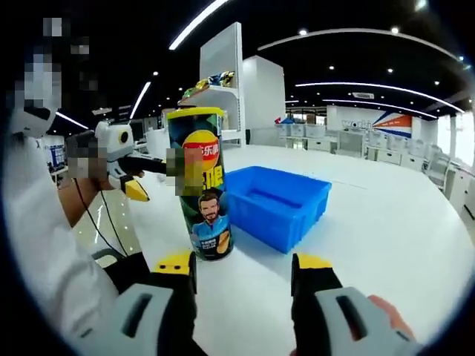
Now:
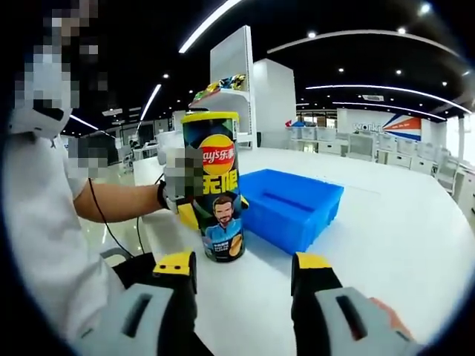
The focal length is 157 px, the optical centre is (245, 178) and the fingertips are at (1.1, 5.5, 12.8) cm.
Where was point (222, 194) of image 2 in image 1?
[207, 191]
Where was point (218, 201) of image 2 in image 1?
[203, 198]
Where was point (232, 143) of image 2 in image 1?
[217, 139]
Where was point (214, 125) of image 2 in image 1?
[199, 121]
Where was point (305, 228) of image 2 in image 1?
[293, 224]
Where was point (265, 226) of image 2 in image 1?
[253, 223]
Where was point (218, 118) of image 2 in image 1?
[202, 114]
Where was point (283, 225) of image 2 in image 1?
[271, 222]
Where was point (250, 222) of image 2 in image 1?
[237, 219]
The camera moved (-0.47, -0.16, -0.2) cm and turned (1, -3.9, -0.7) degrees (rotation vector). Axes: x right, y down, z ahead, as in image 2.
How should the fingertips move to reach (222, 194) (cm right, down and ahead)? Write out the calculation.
Match in image 1: (207, 191)
Lens distortion: small
Without the rotation = (207, 191) rotated by (-1, 3.9, 0.7) degrees = (218, 193)
Disparity in x = 218 - 222 = -4 px, too small to triangulate
Estimated depth ≈ 17.9 cm
Right of the camera = (x - centre x) * depth / focal length = (222 - 245) * 17.9 / 157 = -2.6 cm
Down from the camera = (y - centre y) * depth / focal length = (194 - 178) * 17.9 / 157 = 1.8 cm
Offset = (right, down, depth) - fingertips = (-2.6, 1.8, 17.9) - (1.1, 5.5, 12.8) = (-3.7, -3.7, 5.1) cm
If I closed now, would that point be between the fingertips? no
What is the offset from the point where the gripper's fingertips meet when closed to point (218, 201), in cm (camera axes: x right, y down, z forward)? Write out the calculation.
Match in image 1: (203, 198)
Lens distortion: small
Without the rotation = (203, 198) rotated by (-1, 3.9, 0.7) degrees = (214, 200)
Disparity in x = 214 - 218 = -4 px, too small to triangulate
Estimated depth ≈ 17.9 cm
Right of the camera = (x - centre x) * depth / focal length = (218 - 245) * 17.9 / 157 = -3.1 cm
Down from the camera = (y - centre y) * depth / focal length = (201 - 178) * 17.9 / 157 = 2.6 cm
Offset = (right, down, depth) - fingertips = (-3.1, 2.6, 17.9) - (1.1, 5.5, 12.8) = (-4.2, -2.9, 5.1) cm
If I closed now, would that point be between the fingertips? no
